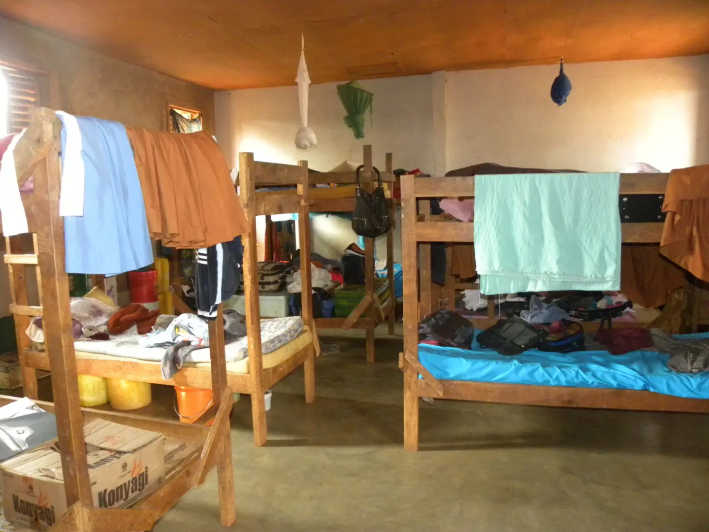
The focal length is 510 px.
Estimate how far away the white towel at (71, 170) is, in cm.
163.3
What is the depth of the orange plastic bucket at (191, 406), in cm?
361.3
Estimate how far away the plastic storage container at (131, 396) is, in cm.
384.0
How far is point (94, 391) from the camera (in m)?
3.896
